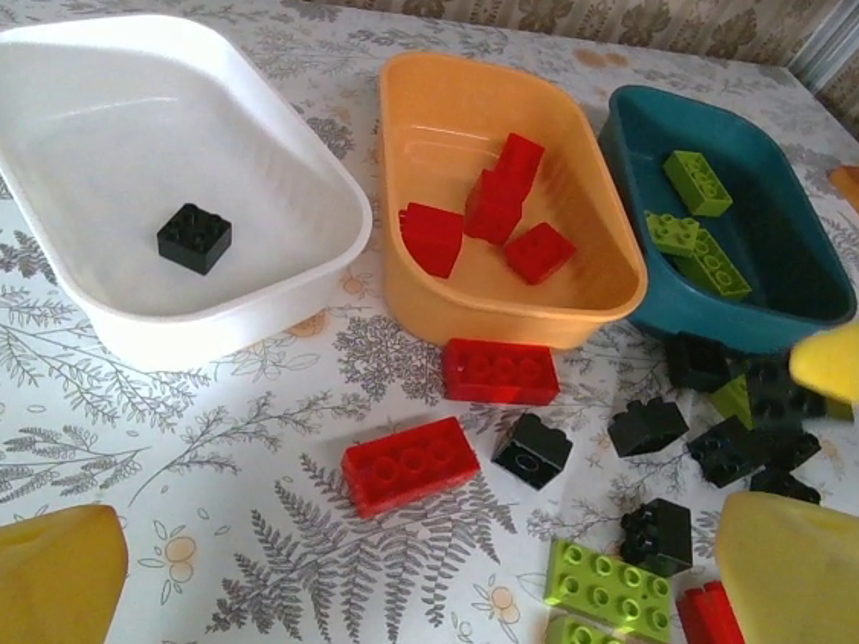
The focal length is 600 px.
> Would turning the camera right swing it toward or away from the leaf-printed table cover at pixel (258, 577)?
away from
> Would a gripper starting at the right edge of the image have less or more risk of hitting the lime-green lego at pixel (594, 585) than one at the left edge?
more
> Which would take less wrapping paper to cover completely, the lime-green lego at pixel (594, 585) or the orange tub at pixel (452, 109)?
the lime-green lego
